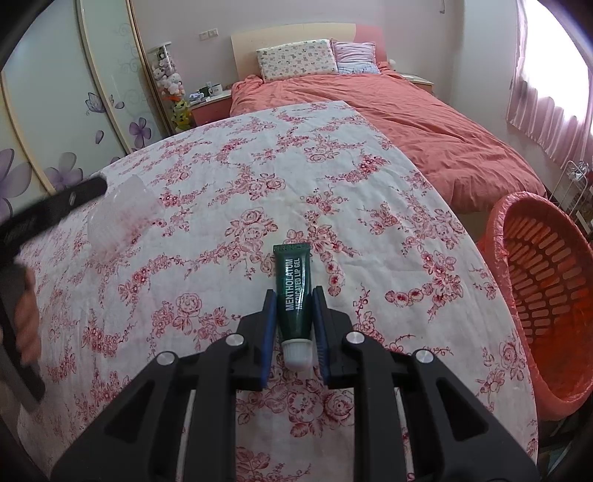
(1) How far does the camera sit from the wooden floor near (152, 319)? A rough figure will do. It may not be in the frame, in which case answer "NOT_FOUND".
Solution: NOT_FOUND
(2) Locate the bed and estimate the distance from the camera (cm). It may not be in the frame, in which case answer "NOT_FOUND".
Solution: (408, 119), 89 centimetres
